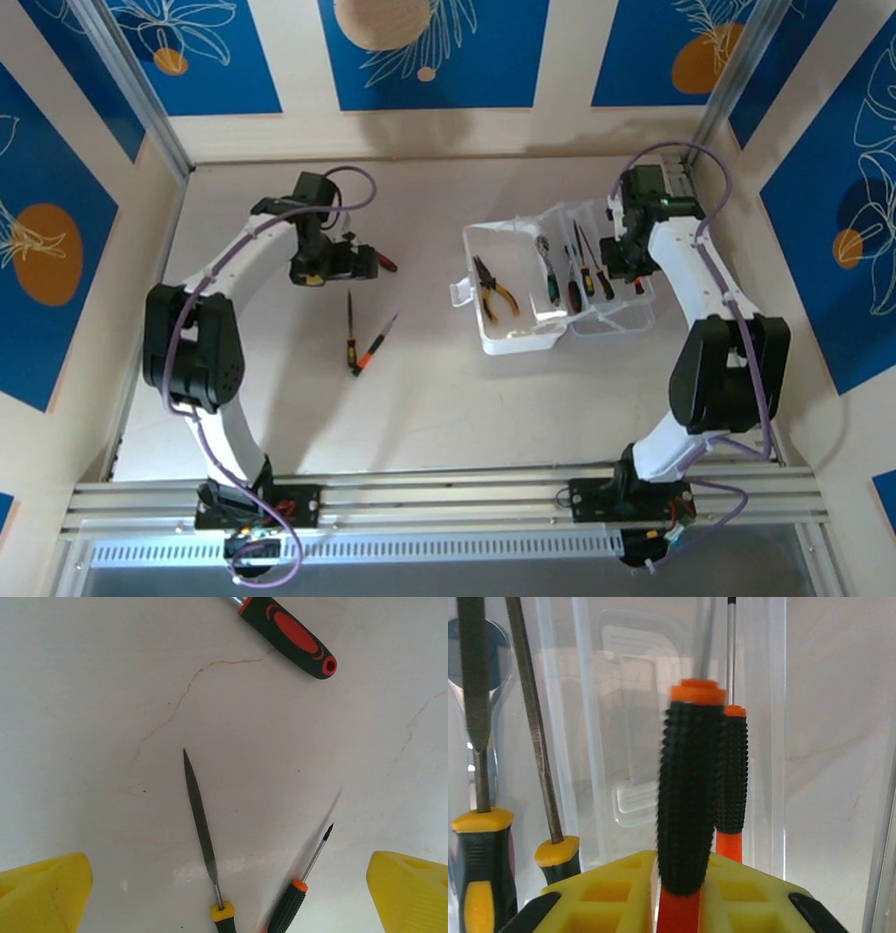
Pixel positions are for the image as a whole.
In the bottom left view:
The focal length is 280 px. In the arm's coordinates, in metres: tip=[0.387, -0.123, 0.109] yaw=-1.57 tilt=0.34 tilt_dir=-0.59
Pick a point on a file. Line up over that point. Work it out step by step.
File: pixel (200, 814)
Where the gripper would land: (201, 797)
Offset right in the picture ≈ -0.001 m
Offset up in the picture ≈ -0.012 m
Picture right, in the arm's axes = (cos(yaw), sin(yaw)) = (cos(-1.57), sin(-1.57)) = (0.001, -1.000)
Picture up, in the arm's axes = (-sin(yaw), cos(yaw)) = (1.000, 0.001)
Move = offset right × picture right + offset up × picture up = -0.001 × (0.001, -1.000) + (-0.012) × (1.000, 0.001) = (-0.012, 0.001) m
Goal = tip + move = (0.387, -0.123) + (-0.012, 0.001) = (0.375, -0.122) m
Distance to move = √((-0.012)² + 0.001²) = 0.012 m
Lined up before moving (within 0.02 m)? 0.012 < 0.02, so yes
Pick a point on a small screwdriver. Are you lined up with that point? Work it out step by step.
Small screwdriver: pixel (297, 901)
Where the gripper would land: (201, 797)
Offset right in the picture ≈ 0.066 m
Offset up in the picture ≈ -0.081 m
Picture right, in the arm's axes = (cos(yaw), sin(yaw)) = (cos(-1.57), sin(-1.57)) = (0.001, -1.000)
Picture up, in the arm's axes = (-sin(yaw), cos(yaw)) = (1.000, 0.001)
Move = offset right × picture right + offset up × picture up = 0.066 × (0.001, -1.000) + (-0.081) × (1.000, 0.001) = (-0.081, -0.066) m
Goal = tip + move = (0.387, -0.123) + (-0.081, -0.066) = (0.306, -0.189) m
Distance to move = √((-0.081)² + (-0.066)²) = 0.104 m
Lined up (within 0.02 m)? 0.104 ≥ 0.02, so no
